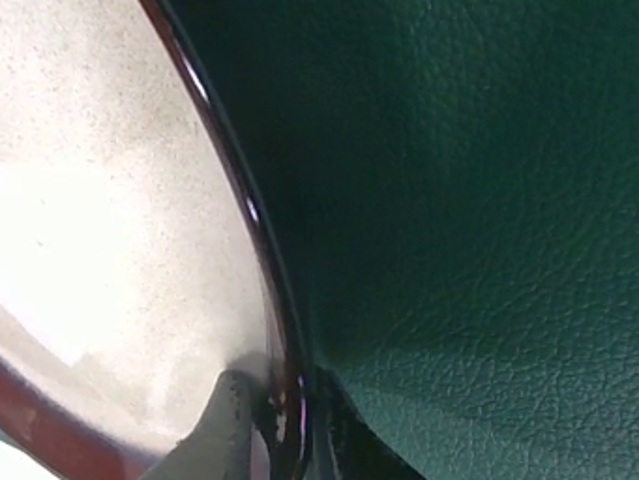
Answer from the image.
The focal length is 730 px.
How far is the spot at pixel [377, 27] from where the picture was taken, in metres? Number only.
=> 0.111
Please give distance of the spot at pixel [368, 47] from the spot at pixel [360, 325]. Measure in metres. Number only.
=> 0.055
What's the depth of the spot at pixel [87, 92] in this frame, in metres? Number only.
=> 0.139
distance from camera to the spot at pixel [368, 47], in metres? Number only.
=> 0.114
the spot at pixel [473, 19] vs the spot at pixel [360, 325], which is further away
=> spot at pixel [360, 325]
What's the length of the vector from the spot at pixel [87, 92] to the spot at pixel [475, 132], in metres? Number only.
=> 0.074
